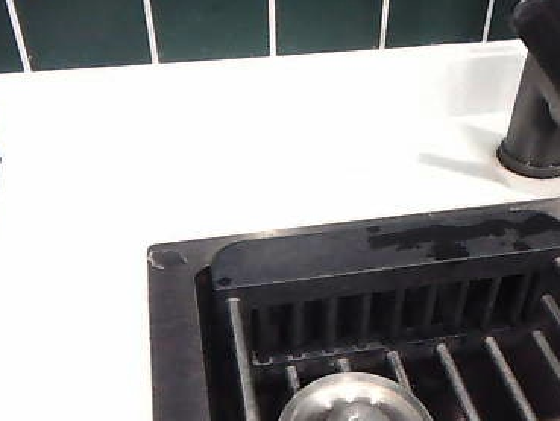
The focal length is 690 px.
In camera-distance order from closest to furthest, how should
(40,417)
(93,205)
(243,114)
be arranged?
(40,417) < (93,205) < (243,114)

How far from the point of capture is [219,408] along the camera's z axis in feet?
1.044

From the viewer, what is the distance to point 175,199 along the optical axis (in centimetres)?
43.8

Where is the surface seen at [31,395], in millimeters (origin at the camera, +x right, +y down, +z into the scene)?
(-110, 83, 317)

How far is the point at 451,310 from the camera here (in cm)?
40.9

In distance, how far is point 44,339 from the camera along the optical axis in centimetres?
34.4

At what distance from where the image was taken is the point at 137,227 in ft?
1.362

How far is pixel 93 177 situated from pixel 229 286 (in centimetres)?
14.2

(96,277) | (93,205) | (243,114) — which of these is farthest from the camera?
(243,114)

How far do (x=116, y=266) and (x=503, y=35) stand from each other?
1.034 ft

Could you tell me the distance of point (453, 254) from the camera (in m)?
0.384

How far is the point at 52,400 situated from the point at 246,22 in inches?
10.32

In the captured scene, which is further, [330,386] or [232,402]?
[330,386]

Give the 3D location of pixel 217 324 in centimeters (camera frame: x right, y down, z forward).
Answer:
(-3.3, 6.0, 36.7)

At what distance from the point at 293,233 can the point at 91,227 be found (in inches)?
4.66

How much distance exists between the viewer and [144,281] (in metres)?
0.377

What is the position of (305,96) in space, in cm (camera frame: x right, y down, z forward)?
(1.8, -7.9, 47.8)

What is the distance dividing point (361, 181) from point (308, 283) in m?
0.106

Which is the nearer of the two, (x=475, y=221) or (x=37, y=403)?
(x=37, y=403)

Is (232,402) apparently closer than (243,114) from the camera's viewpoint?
Yes

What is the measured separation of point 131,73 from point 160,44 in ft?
0.087

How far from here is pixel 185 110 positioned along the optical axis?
47.0cm

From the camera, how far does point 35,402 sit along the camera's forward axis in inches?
12.37
